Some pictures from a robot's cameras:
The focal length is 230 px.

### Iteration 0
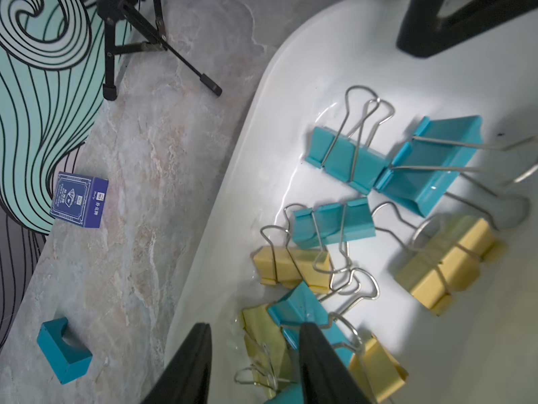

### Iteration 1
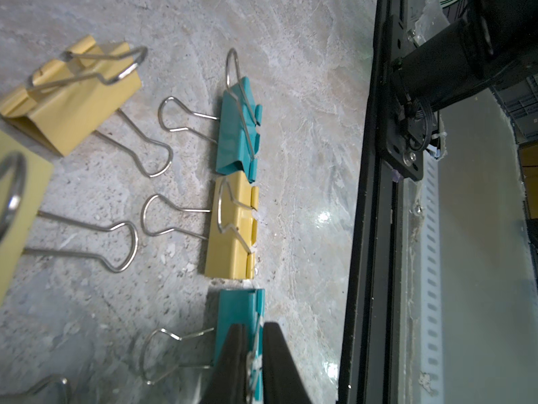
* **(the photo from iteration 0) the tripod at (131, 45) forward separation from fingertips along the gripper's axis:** 24.9 cm
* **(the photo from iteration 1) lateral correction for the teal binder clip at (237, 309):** 0.8 cm left
